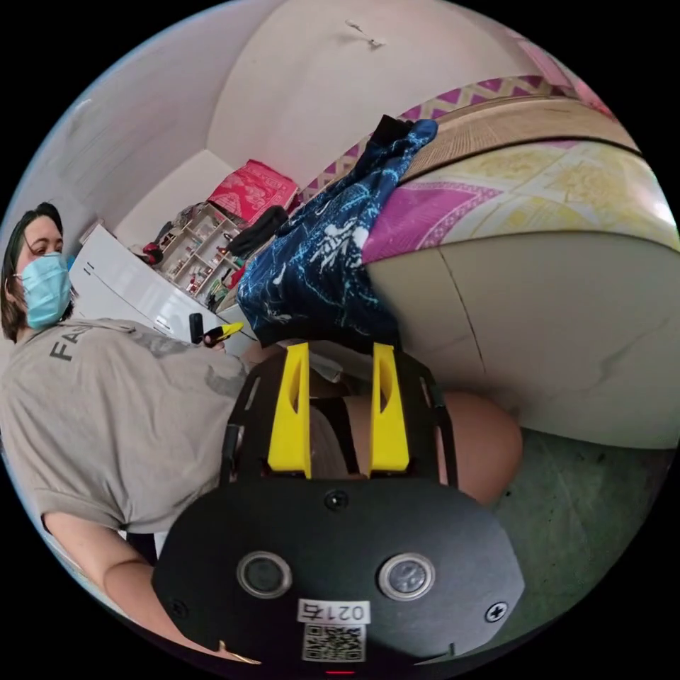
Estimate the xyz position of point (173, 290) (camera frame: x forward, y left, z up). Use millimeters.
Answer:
(2115, 2339, 785)

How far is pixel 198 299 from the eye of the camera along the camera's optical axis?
2.777 m

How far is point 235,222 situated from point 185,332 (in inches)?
79.62

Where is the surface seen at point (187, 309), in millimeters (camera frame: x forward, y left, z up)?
(2290, 2195, 532)

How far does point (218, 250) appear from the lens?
2792 millimetres

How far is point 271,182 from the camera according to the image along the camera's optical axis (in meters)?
2.619

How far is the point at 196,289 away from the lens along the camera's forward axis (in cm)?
271.3

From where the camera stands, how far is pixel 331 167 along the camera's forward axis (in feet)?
7.361

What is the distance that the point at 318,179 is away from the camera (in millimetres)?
2527

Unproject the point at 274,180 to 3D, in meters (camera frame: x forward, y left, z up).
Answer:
(2.628, 1.190, 2.841)

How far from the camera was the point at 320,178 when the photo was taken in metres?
2.497

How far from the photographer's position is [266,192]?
2.639 meters

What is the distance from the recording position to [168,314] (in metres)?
2.109
